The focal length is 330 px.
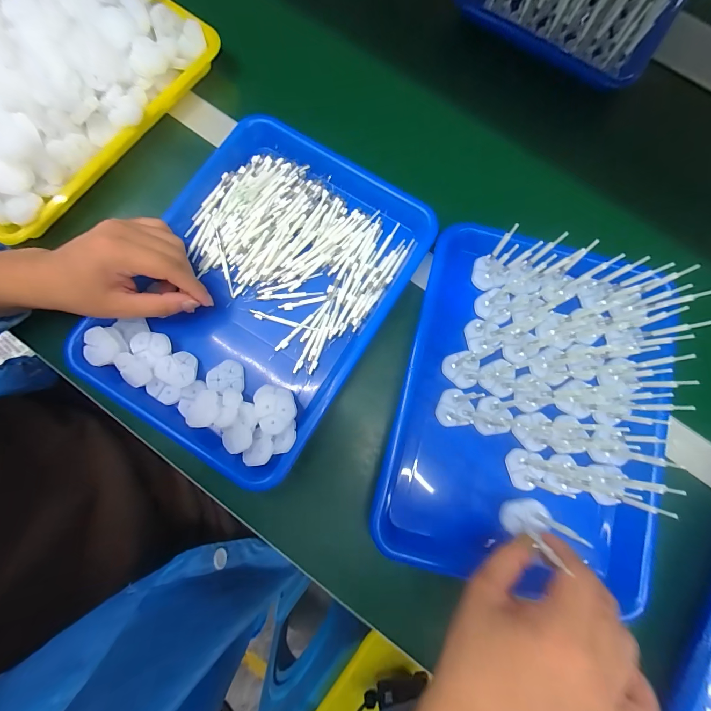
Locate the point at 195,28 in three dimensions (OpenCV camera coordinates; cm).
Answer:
(-18.0, -36.6, 36.6)

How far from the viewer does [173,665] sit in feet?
0.74

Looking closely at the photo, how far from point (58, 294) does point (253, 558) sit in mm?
345

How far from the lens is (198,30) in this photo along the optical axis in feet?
1.20

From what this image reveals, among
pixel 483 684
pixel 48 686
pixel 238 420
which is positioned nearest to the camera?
pixel 48 686

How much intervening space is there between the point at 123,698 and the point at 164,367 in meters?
0.23

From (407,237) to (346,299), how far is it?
0.327ft

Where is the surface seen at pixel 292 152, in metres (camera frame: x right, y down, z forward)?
(-0.069, -0.225, 0.362)

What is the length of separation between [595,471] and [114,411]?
475mm

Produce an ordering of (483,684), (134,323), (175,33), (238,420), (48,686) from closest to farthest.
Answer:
(48,686)
(483,684)
(238,420)
(134,323)
(175,33)

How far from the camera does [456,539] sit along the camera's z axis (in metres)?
0.31

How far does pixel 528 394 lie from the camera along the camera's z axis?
0.33 meters

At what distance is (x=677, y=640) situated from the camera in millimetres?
308

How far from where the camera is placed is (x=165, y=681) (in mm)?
216

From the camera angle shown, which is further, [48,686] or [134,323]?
[134,323]

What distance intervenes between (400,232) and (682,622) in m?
0.48

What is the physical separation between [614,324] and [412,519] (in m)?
0.28

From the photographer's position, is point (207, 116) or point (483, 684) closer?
point (483, 684)

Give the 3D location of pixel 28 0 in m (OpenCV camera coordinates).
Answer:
(-0.329, -0.357, 0.329)

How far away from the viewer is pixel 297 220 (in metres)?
0.35

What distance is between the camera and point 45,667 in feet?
0.56

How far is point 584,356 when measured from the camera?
0.33m

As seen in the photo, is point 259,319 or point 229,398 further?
point 259,319
